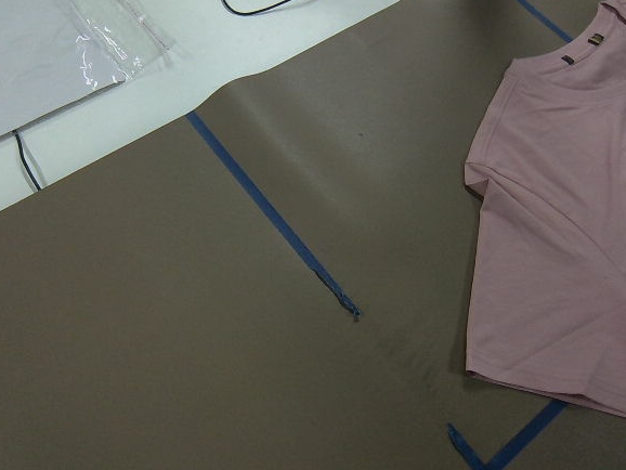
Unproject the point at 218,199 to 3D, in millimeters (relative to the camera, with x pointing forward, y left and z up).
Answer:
(448, 84, 31)

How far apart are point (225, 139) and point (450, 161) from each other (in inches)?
8.42

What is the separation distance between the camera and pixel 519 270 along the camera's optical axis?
43.7 centimetres

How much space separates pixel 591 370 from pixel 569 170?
0.631ft

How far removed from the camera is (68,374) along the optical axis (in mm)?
374

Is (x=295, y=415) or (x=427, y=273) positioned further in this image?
(x=427, y=273)

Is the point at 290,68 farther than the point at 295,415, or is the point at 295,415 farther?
the point at 290,68

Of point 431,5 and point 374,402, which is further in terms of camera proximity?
point 431,5

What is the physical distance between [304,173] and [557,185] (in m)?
0.237

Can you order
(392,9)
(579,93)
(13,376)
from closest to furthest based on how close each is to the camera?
(13,376) < (579,93) < (392,9)

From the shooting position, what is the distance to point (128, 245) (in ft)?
1.388

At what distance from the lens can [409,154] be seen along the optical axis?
485 mm

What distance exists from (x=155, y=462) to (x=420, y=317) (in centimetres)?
22.9

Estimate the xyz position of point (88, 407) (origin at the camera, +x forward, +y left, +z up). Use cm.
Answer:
(36.4, 16.6, -12.7)

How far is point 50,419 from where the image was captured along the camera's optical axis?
0.359m

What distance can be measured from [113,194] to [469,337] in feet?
1.073

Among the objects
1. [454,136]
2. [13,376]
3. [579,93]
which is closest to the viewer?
[13,376]

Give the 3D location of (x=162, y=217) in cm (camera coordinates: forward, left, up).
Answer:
(43.7, 13.1, 1.6)

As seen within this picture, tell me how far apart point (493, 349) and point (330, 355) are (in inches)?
5.13

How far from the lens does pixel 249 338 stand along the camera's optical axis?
15.54 inches

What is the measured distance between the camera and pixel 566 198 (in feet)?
1.553

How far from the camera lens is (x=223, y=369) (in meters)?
0.383

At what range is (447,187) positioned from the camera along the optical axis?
471 millimetres
